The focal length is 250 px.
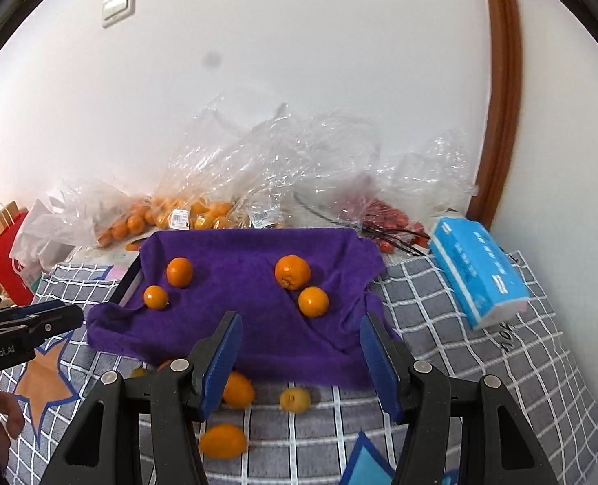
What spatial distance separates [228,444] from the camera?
0.483ft

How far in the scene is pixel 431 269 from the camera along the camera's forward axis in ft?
1.025

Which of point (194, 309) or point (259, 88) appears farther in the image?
point (259, 88)

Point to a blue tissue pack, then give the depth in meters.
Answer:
(480,278), 0.233 meters

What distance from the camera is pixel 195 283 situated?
1.057ft

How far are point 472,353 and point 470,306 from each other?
61mm

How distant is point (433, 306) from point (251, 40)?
0.506m

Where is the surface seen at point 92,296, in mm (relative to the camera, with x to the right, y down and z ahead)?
(-337, 82, 299)

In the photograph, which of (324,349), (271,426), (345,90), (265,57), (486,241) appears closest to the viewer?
(271,426)

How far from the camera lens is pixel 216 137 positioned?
37.6 centimetres

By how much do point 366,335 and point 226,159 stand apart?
1.286 feet

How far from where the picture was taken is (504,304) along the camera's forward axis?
0.207 m

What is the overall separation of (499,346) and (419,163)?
0.333m

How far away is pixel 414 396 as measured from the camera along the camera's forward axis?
0.203 feet

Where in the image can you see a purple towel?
[256,322]

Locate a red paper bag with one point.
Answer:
[5, 241]

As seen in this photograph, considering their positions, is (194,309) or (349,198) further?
(349,198)

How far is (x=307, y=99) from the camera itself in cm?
40.3

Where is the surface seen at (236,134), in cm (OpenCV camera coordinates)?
(-10.4, -18.1, 38.2)

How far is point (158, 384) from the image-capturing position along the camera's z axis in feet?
0.195
